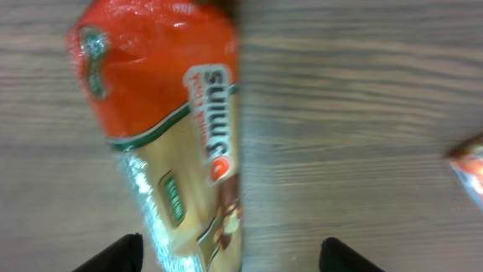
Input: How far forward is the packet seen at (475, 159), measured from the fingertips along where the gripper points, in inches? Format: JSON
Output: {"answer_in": 3.8}
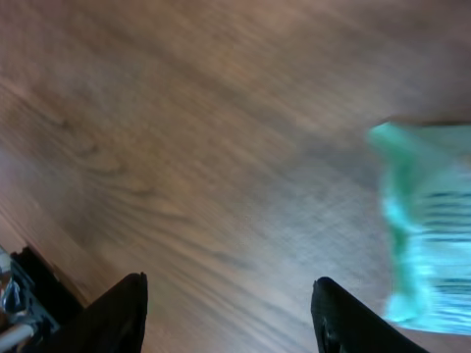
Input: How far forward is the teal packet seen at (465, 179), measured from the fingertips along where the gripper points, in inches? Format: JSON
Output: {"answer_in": 1.5}
